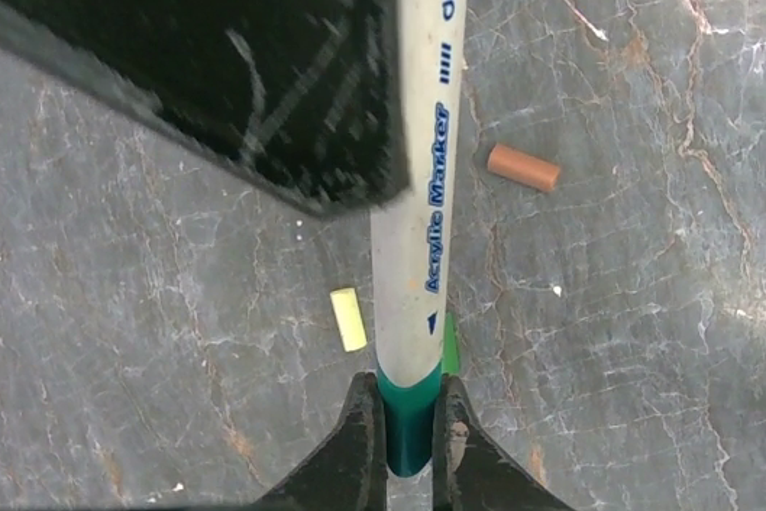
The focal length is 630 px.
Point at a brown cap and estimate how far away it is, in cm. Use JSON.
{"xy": [513, 162], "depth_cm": 27.2}
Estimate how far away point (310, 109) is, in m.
0.065
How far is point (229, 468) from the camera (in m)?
0.365
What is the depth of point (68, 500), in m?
0.407
